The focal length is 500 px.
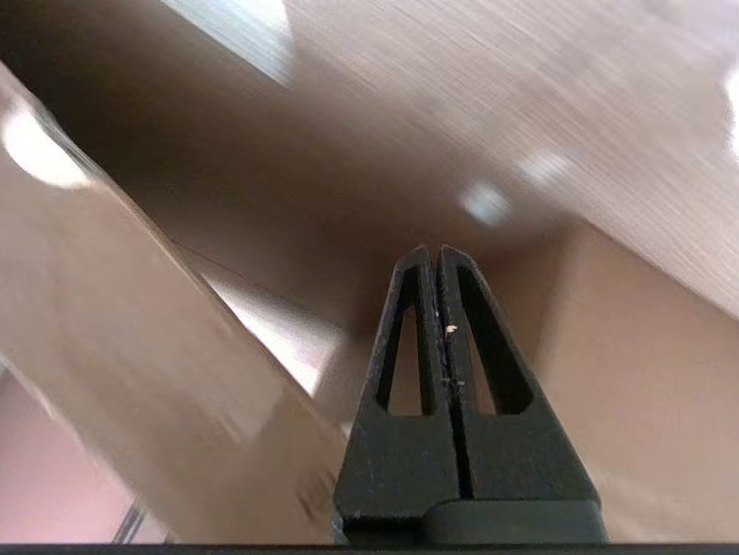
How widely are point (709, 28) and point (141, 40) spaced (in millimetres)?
182

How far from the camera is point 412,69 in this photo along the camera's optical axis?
0.150 m

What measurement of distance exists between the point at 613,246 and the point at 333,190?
0.116 metres

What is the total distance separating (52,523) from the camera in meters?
1.181

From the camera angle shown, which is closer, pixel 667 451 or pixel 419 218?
pixel 667 451

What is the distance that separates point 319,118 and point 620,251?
12.0 cm

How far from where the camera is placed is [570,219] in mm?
177

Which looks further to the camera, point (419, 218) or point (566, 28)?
point (419, 218)

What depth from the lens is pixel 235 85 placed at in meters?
0.187

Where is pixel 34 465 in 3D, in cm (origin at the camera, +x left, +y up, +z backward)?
(78.8, -44.2, -119.5)

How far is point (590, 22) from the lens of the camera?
118 millimetres

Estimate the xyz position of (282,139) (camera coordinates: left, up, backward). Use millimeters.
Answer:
(35, 56, -203)

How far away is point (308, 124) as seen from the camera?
0.620 ft

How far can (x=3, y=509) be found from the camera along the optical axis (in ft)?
3.800

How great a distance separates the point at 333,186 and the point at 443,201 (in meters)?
0.050

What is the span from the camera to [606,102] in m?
0.133

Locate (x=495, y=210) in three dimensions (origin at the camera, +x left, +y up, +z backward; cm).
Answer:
(-4.8, 2.6, -18.8)

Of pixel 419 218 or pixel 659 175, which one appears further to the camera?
pixel 419 218

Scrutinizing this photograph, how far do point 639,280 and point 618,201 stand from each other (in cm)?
3.1

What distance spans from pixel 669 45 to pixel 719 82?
0.016 m

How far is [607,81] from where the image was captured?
0.419ft
